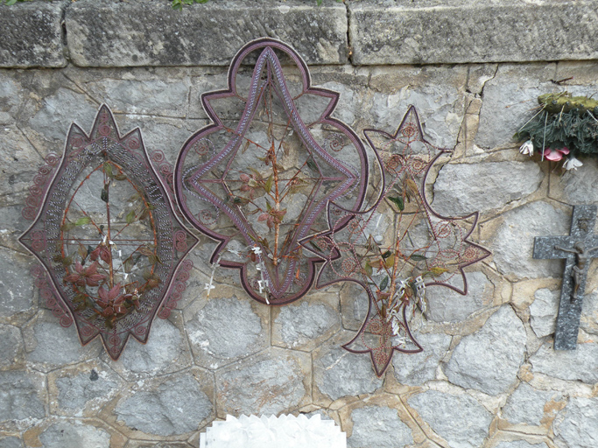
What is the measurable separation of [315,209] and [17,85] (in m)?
1.31

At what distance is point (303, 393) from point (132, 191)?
121 cm

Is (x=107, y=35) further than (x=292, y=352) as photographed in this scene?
No

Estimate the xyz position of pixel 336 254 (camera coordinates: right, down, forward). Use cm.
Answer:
(16, 13, 179)

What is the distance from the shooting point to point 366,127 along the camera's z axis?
183cm

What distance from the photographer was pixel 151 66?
173 cm

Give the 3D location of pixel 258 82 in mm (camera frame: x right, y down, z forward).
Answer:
(-159, -558, 1676)

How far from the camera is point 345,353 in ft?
6.49

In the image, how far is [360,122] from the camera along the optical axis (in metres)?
1.83

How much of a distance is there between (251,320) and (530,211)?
53.2 inches

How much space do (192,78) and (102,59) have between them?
347 mm

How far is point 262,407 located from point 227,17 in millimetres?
1710

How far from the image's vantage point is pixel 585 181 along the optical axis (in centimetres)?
188

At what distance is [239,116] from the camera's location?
1.78m

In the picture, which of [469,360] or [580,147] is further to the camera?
[469,360]

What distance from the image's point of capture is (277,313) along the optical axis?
195 cm

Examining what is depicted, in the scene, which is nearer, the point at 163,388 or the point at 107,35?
the point at 107,35

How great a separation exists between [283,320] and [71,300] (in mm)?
911

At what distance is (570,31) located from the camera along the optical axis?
1735 millimetres

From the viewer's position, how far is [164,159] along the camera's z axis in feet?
5.82

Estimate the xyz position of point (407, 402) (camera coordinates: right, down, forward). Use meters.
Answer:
(0.52, 0.86, 2.04)
